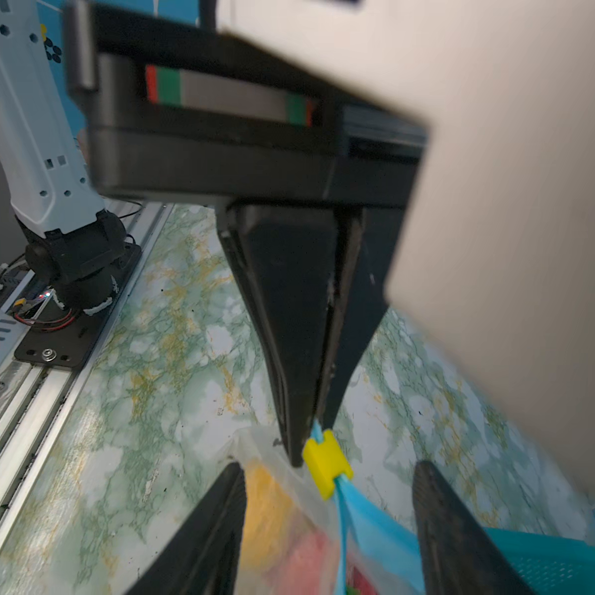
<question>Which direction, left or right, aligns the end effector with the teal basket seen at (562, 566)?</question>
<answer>Right</answer>
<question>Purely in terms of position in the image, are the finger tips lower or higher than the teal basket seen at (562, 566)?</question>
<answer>Higher</answer>
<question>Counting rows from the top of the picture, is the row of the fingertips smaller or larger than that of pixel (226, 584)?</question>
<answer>Smaller</answer>
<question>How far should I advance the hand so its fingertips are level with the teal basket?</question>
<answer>139 mm</answer>
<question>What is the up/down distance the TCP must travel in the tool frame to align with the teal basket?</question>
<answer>326 mm down</answer>
